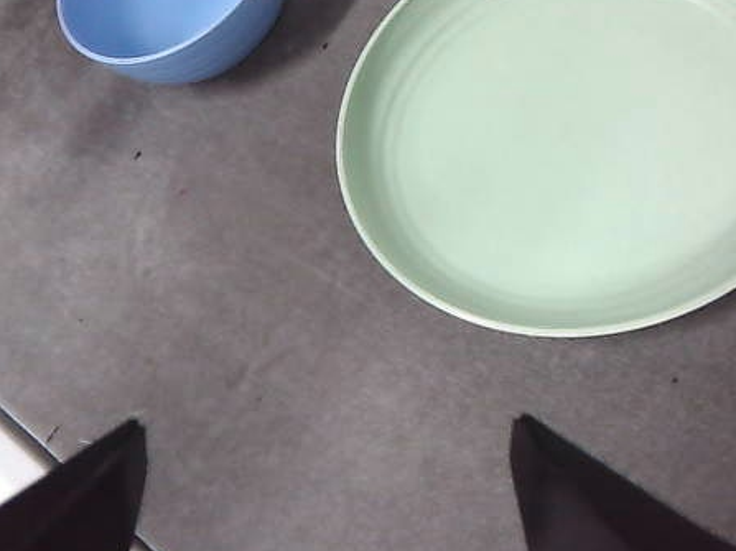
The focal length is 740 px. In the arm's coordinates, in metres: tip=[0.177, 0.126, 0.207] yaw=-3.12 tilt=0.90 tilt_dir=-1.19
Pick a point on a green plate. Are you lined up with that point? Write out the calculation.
Green plate: at (590, 125)
Where the gripper would land, going straight down: (528, 548)
Offset right in the image ≈ 0.047 m
Offset up in the image ≈ 0.172 m
Image right, in the arm's axes = (cos(yaw), sin(yaw)) = (cos(-3.12), sin(-3.12)) = (-1.000, -0.022)
Image up, in the arm's axes = (-sin(yaw), cos(yaw)) = (0.022, -1.000)
Move = offset right × image right + offset up × image up = 0.047 × (-1.000, -0.022) + 0.172 × (0.022, -1.000) = (-0.043, -0.173) m
Goal = tip + move = (0.177, 0.126) + (-0.043, -0.173) = (0.134, -0.047) m
Length of the move = √((-0.043)² + (-0.173)²) = 0.178 m
Lined up (within 0.02 m)? 0.178 ≥ 0.02, so no
